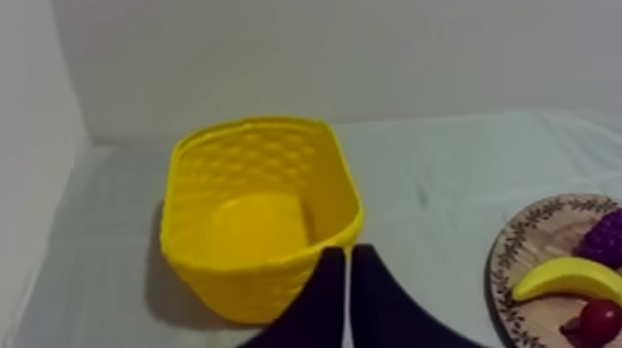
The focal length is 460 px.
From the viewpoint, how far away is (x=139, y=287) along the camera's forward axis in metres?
0.497

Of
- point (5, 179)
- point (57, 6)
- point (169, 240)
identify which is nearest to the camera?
point (169, 240)

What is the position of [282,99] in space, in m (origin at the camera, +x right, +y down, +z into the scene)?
(-0.046, -0.120, 0.724)

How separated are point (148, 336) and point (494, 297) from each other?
37.6 cm

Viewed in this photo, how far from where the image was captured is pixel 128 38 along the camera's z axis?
646 mm

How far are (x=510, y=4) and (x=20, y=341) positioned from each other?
2.786 feet

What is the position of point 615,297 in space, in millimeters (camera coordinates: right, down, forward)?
(336, 139, 406)

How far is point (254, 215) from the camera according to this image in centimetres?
58.4

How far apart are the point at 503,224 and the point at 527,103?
318 mm

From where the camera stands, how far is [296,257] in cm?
37.9

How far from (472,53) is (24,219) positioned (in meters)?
0.722

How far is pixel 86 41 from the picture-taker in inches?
25.18

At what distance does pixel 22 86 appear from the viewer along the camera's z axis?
520mm

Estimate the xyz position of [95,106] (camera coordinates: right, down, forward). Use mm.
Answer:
(-369, -114, 706)

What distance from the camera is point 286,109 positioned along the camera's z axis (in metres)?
0.734

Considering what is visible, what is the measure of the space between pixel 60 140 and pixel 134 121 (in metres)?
0.136

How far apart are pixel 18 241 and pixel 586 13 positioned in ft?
3.126

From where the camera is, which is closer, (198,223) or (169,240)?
(169,240)

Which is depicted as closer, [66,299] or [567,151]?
[66,299]

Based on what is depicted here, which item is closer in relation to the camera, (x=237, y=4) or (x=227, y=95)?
(x=237, y=4)

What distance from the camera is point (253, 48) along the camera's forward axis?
0.674 metres

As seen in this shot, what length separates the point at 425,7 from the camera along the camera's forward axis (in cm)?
65.1

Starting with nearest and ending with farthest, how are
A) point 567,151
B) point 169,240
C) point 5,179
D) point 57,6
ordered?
point 169,240
point 5,179
point 57,6
point 567,151
